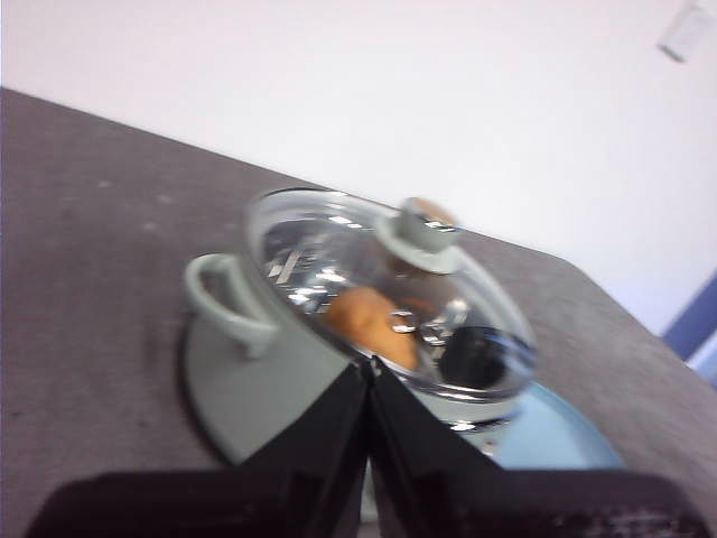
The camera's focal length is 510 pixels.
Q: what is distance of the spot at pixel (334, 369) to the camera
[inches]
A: 10.8 in
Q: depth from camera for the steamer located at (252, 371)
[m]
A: 0.300 m
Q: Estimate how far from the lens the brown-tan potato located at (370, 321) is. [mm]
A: 392 mm
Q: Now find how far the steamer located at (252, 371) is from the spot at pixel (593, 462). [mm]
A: 413 mm
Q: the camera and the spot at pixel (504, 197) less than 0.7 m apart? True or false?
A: false
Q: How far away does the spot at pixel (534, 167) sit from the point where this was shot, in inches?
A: 40.7 in
